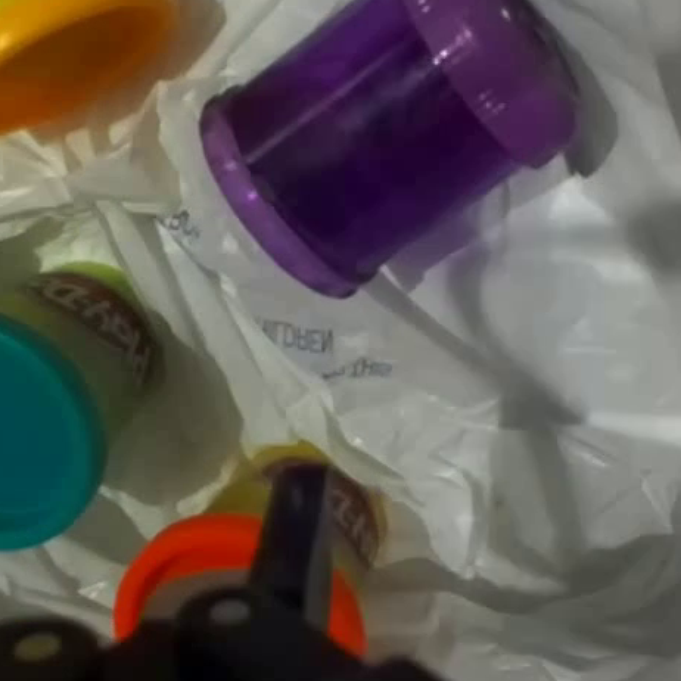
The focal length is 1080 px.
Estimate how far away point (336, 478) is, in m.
0.244
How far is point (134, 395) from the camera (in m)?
0.231
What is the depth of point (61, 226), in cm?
23.5
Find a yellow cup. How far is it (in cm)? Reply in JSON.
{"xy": [39, 11], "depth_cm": 18.6}
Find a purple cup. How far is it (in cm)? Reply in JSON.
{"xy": [419, 102], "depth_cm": 18.5}
